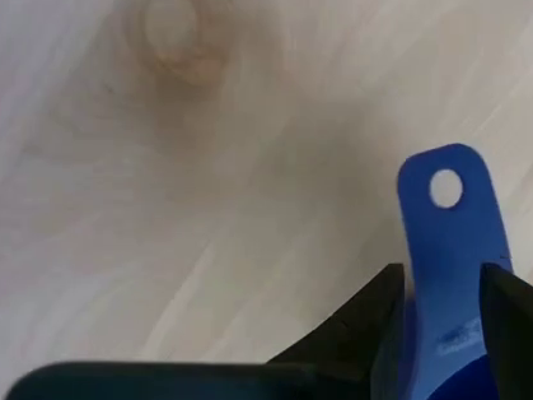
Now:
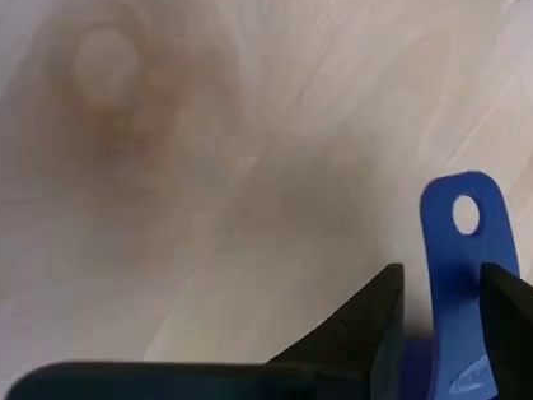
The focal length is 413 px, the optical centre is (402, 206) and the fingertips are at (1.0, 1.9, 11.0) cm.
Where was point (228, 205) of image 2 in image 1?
[261, 160]
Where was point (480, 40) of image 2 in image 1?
[509, 20]
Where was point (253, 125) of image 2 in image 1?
[288, 88]
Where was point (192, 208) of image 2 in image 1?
[231, 159]
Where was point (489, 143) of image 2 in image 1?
[513, 118]
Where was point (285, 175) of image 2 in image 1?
[313, 135]
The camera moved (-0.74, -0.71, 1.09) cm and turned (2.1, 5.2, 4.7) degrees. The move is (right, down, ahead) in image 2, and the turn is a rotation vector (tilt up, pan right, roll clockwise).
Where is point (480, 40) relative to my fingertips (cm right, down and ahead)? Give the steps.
Same point in image 1: (509, 20)
Lens distortion: small
Without the rotation = (509, 20) rotated by (-2.1, -5.2, -4.7) degrees = (454, 35)
Disparity in x = 454 − 480 = -26 px
Pixels from centre = 454 − 402 = 52 px
Depth = (focal length × move right − pixels from centre × move ahead) / disparity = (413 × (-0.74) − 52 × 1.09) / (-26) = (-305.62 − 56.68) / (-26) = -362.3 / (-26) = 13.9 cm
Right of the camera = (x − centre x) × depth / focal length = (480 − 402) × 13.9 / 413 = 2.6 cm
Down from the camera = (y − centre y) × depth / focal length = (40 − 206) × 13.9 / 413 = -5.6 cm
Offset = (right, down, depth) − fingertips = (2.6, -5.6, 13.9) − (1.0, 1.9, 11.0) = (1.6, -7.5, 2.9) cm
Between the fingers? no
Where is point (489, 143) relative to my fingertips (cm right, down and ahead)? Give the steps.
Same point in image 1: (513, 118)
Lens distortion: small
Without the rotation = (513, 118) rotated by (-2.1, -5.2, -4.7) degrees = (466, 128)
Disparity in x = 466 − 489 = -23 px
Pixels from centre = 466 − 402 = 64 px
Depth = (focal length × move right − pixels from centre × move ahead) / disparity = (413 × (-0.74) − 64 × 1.09) / (-23) = (-305.62 − 69.76) / (-23) = -375.38 / (-23) = 16.3 cm
Right of the camera = (x − centre x) × depth / focal length = (489 − 402) × 16.3 / 413 = 3.4 cm
Down from the camera = (y − centre y) × depth / focal length = (143 − 206) × 16.3 / 413 = -2.5 cm
Offset = (right, down, depth) − fingertips = (3.4, -2.5, 16.3) − (1.0, 1.9, 11.0) = (2.4, -4.4, 5.3) cm
Between the fingers? no
